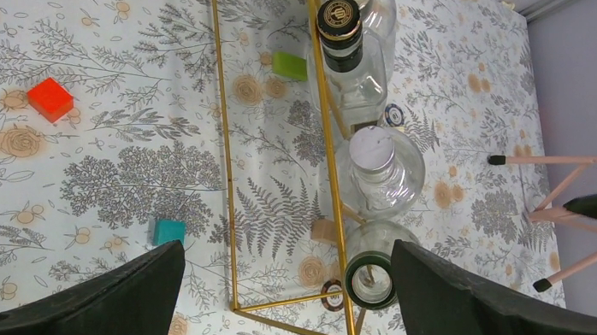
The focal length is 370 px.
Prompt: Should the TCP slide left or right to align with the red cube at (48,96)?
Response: left

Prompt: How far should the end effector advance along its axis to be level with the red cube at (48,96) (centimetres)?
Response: 19.2

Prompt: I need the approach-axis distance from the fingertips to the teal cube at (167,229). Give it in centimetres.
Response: 12.4

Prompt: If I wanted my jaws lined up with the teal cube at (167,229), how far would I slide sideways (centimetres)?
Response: left by 11.9

